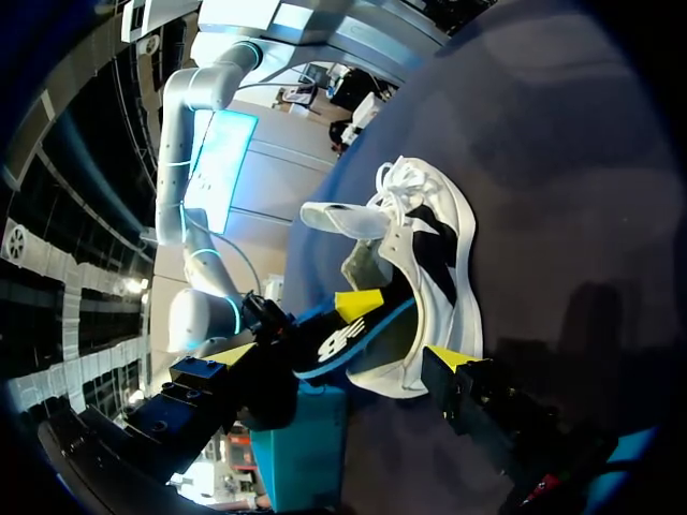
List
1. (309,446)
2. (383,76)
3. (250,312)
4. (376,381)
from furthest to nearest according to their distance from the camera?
(383,76)
(309,446)
(250,312)
(376,381)

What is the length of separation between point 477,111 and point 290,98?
126.72 inches

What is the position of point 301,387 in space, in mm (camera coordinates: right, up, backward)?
(-74, -229, -366)

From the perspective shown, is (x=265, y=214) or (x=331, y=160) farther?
(x=331, y=160)

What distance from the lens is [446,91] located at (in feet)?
0.887

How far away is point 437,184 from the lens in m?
0.220

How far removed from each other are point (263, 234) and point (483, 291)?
225.8 centimetres

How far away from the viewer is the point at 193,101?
0.343 m

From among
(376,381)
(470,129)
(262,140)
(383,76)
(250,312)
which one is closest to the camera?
(376,381)

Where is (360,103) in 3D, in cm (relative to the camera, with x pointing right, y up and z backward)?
(22.3, 188.4, -220.0)

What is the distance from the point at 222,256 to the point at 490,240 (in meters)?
2.245

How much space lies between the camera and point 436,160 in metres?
0.287

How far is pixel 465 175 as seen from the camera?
0.236 metres

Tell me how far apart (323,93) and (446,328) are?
10.189 ft

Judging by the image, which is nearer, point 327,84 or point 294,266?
point 294,266

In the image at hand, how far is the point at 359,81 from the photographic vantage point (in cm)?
192.1

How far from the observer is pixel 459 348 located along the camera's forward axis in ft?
0.579

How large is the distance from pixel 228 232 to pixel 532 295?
92.52 inches

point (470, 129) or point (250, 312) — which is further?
point (470, 129)

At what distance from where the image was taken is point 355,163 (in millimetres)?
547

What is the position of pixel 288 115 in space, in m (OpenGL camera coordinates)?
(-0.731, 2.032, -2.591)

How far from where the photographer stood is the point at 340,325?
193 millimetres

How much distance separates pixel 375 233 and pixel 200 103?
525 mm
